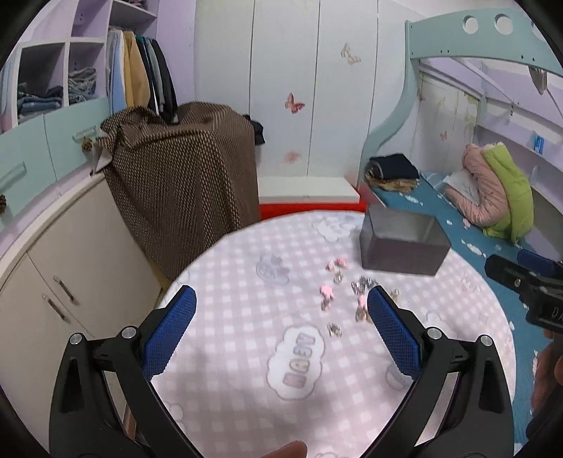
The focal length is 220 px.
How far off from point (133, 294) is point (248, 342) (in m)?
0.805

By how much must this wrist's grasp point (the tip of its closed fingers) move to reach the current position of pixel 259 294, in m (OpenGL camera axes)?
(-0.031, -0.058, -0.154)

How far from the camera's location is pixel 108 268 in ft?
1.939

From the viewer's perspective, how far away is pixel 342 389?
0.568 ft

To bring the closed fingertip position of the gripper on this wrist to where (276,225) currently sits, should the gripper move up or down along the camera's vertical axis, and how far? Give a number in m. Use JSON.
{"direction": "up", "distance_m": 0.038}

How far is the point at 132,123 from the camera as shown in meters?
0.658

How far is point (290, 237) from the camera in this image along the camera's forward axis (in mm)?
388

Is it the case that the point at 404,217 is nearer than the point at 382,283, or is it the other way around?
the point at 382,283

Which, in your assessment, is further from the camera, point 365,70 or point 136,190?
point 365,70

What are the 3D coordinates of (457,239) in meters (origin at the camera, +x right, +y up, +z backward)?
(0.892, -0.066, -0.829)

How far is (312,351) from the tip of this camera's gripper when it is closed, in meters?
0.141

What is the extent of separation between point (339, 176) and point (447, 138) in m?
1.027

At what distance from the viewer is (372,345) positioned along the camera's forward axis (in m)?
0.216

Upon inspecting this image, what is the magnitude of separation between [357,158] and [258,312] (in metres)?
1.404

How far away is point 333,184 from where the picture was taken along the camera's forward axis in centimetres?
135.0

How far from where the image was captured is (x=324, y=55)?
1.001m

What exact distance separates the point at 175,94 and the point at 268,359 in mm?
1349

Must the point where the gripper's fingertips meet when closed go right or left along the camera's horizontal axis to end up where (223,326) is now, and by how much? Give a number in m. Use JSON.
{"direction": "left", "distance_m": 0.072}

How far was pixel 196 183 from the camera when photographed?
0.631m

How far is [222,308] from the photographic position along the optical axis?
0.263 m

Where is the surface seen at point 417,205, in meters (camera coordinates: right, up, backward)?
(0.790, 0.123, -1.083)

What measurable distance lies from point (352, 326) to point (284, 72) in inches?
52.78

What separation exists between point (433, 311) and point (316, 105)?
4.271ft

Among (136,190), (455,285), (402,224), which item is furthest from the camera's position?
(136,190)

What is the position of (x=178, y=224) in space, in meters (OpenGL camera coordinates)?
(-0.377, 0.009, -0.727)

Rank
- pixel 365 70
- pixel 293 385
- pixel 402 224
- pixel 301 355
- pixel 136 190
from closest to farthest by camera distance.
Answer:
pixel 293 385 → pixel 301 355 → pixel 402 224 → pixel 136 190 → pixel 365 70

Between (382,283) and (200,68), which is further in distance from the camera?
(200,68)
